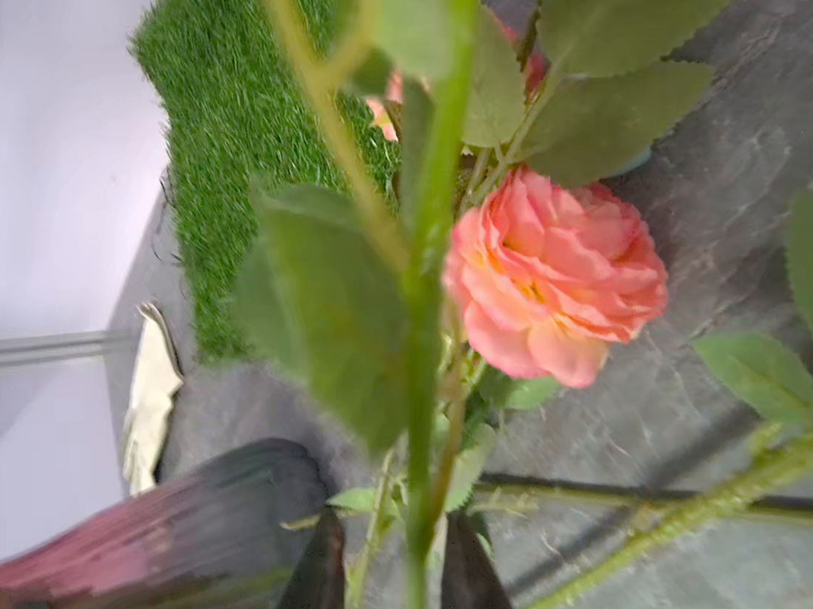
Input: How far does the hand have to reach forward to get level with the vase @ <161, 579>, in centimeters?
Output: Approximately 9.7 cm
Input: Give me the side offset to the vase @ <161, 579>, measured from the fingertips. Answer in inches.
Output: 4.6 in to the left
